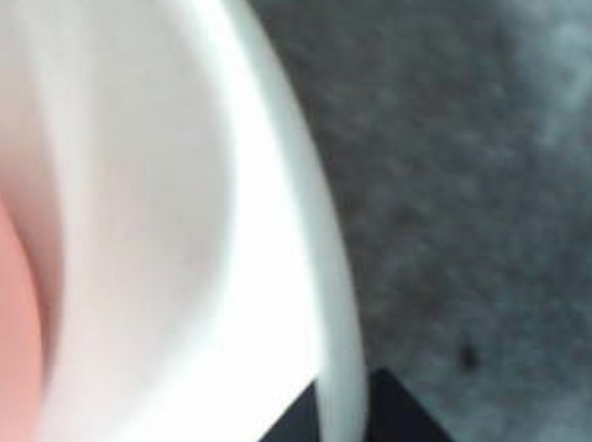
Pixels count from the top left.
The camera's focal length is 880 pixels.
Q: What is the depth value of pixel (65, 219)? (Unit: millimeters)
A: approx. 156 millimeters
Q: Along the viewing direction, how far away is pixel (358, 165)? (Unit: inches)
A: approx. 5.4 inches
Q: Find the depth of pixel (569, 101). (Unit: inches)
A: approx. 4.6 inches
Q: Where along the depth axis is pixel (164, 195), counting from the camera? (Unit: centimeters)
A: approx. 14.5 centimeters
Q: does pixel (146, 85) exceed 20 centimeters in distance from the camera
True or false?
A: false
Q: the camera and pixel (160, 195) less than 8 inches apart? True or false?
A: true
